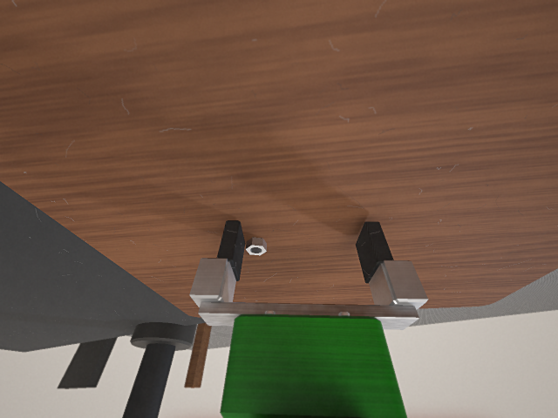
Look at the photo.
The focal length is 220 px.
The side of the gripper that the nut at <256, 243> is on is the left.
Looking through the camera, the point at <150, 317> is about 30.2 centimetres away.
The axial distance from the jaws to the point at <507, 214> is 0.7 centimetres.
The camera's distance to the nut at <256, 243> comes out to 15.0 centimetres.
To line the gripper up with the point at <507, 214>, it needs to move 12.8 centimetres right.
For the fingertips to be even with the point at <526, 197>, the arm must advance 0.6 centimetres.
